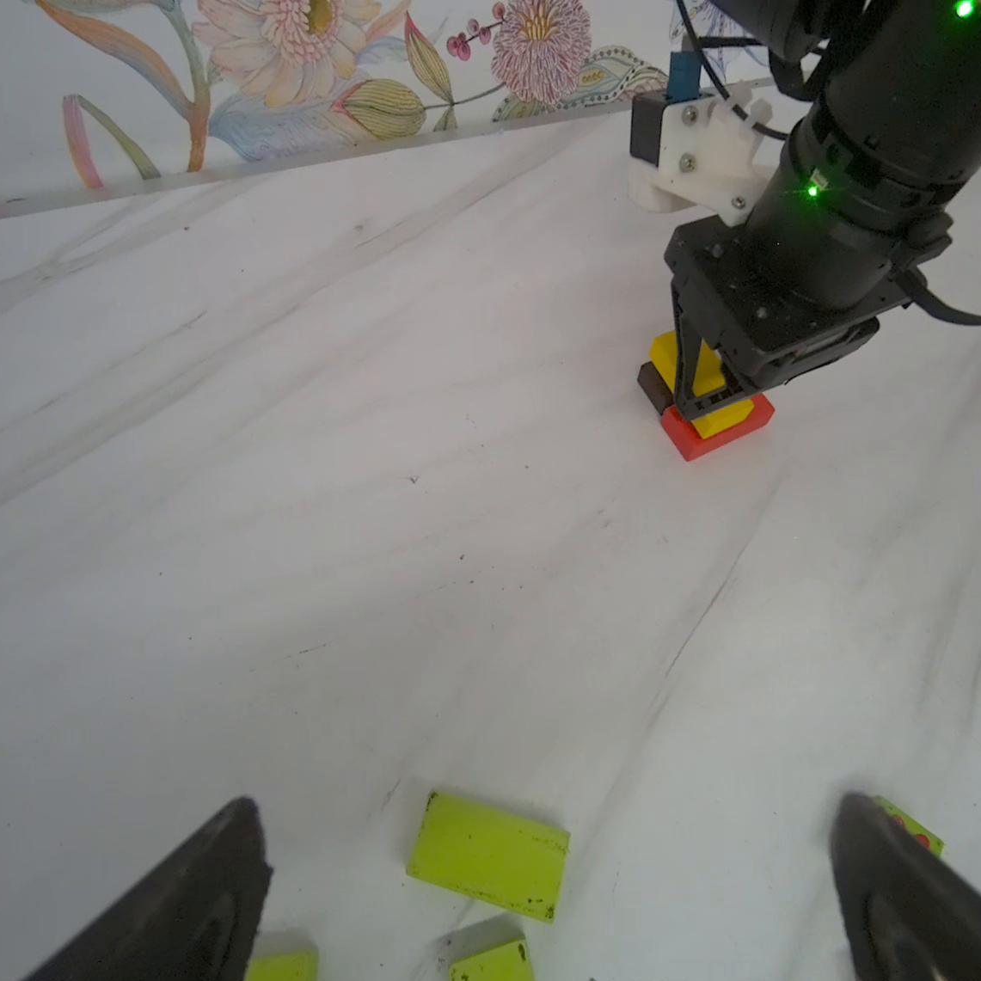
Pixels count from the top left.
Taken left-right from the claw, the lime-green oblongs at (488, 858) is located 2.3 cm to the left.
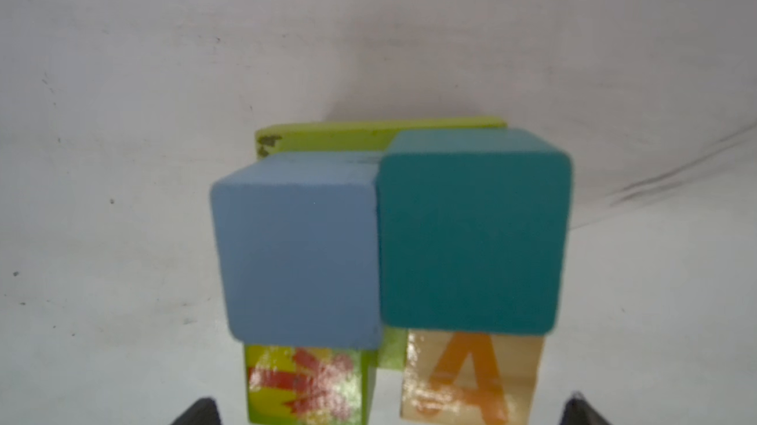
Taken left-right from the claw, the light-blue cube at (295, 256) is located 1.5 cm to the left.
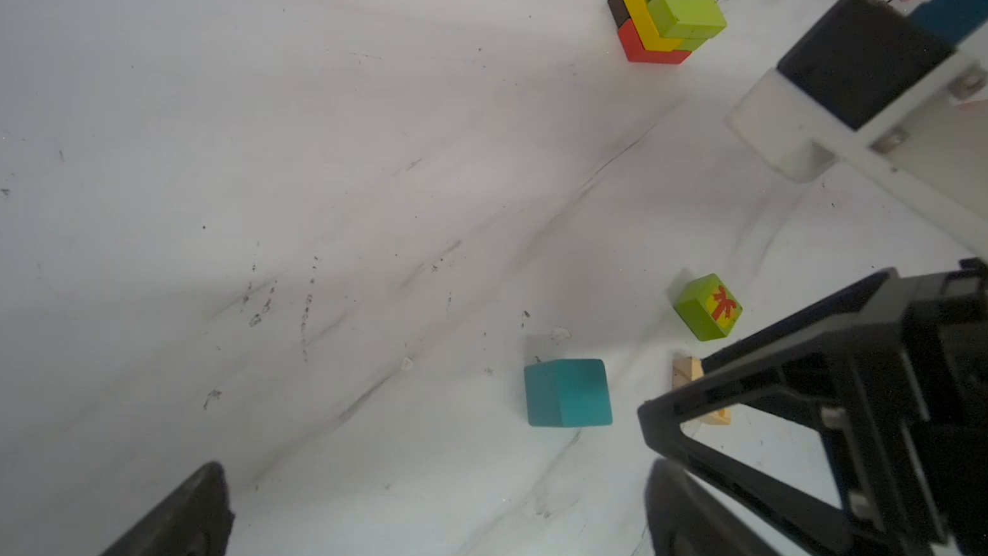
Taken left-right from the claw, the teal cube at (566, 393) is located 6.3 cm to the right.
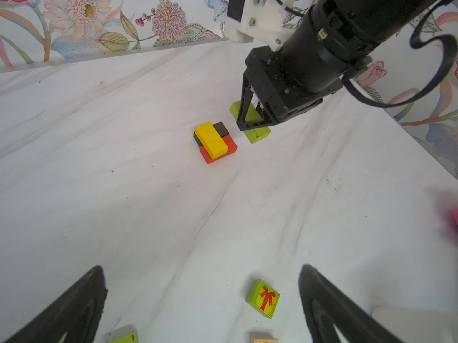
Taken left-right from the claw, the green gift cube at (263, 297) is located 7.6 cm to the right.
